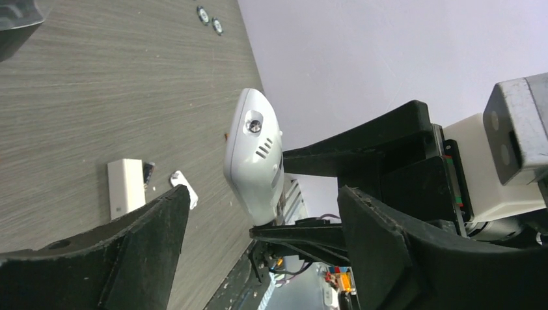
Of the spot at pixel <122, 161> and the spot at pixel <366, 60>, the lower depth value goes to the spot at pixel <122, 161>.
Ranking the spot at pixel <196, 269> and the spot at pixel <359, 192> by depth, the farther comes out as the spot at pixel <196, 269>.
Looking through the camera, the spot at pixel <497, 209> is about 0.149 m away.
